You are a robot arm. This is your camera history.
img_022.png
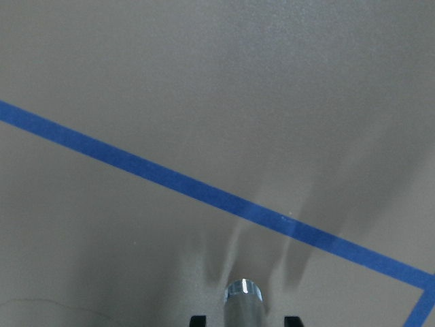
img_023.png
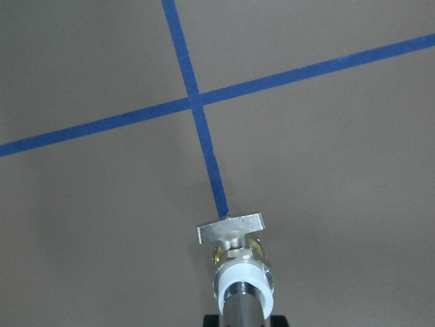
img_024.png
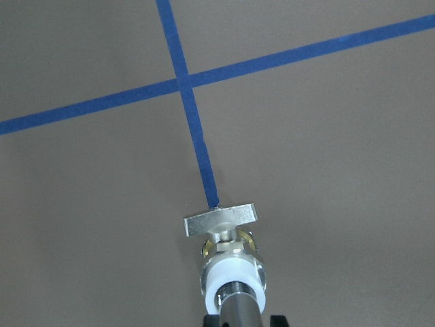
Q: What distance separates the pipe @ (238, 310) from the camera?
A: Seen from the camera, the pipe @ (238, 310) lies at a depth of 0.157m.
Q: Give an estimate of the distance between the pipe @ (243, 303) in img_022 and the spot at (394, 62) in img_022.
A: A string stretched from the pipe @ (243, 303) in img_022 to the spot at (394, 62) in img_022 would measure 0.141m.
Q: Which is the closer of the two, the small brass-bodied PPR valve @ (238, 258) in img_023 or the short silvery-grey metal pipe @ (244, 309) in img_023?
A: For the small brass-bodied PPR valve @ (238, 258) in img_023 versus the short silvery-grey metal pipe @ (244, 309) in img_023, closer to the camera is the short silvery-grey metal pipe.
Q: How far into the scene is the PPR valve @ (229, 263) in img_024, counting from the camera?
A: Relative to the camera, the PPR valve @ (229, 263) in img_024 sits at a depth of 0.186m.
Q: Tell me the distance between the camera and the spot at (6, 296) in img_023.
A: The spot at (6, 296) in img_023 appears at a camera distance of 0.294m.
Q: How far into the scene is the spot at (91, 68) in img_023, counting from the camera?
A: From the lens, the spot at (91, 68) in img_023 is about 0.263m away.
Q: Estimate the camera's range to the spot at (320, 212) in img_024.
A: The distance between the camera and the spot at (320, 212) in img_024 comes out to 0.261m.
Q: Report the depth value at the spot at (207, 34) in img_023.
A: Along the camera's viewing axis, the spot at (207, 34) in img_023 is 0.257m out.
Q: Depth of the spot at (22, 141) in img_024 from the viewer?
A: By my estimate, the spot at (22, 141) in img_024 is 0.253m from the camera.
